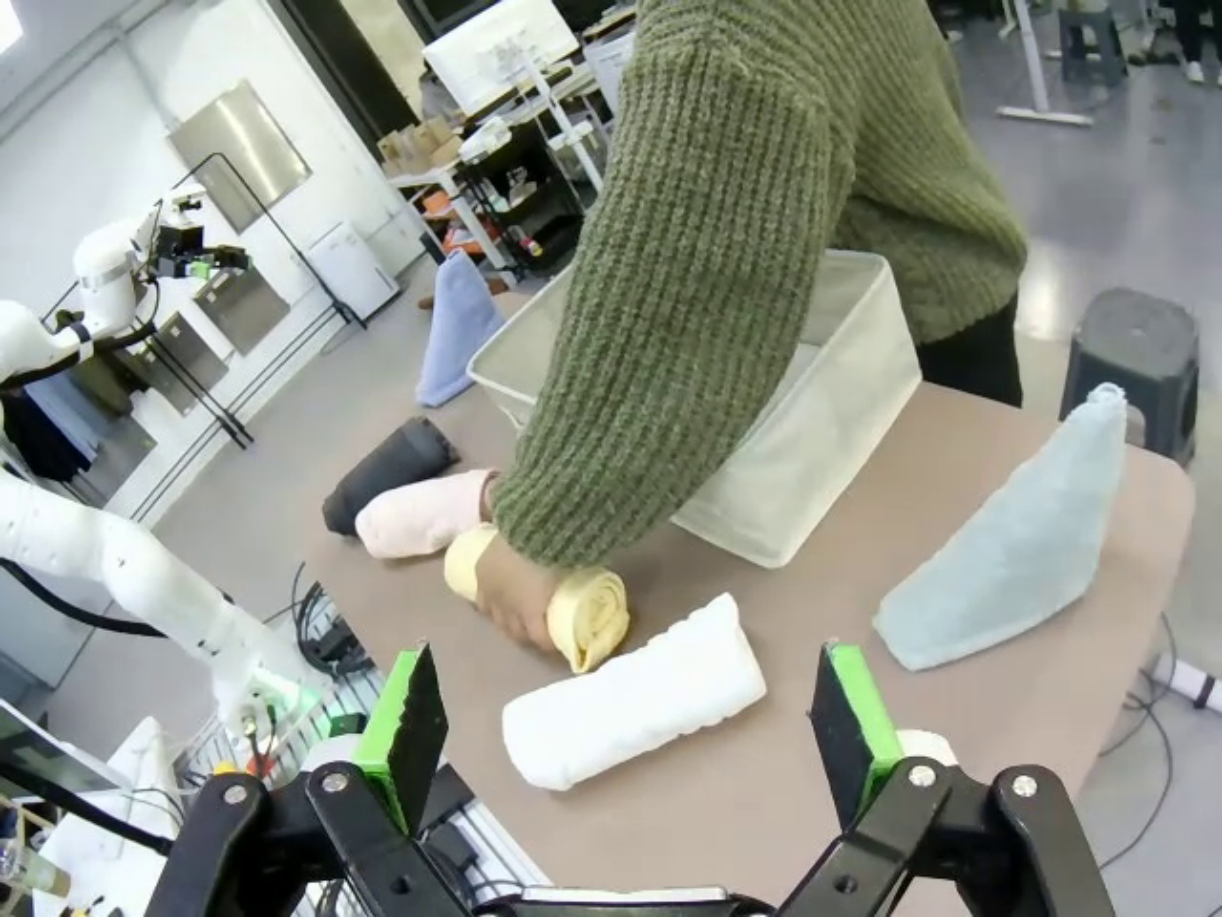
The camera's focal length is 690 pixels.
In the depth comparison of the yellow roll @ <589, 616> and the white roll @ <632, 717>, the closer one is the white roll.
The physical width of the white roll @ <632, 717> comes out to 80 mm.
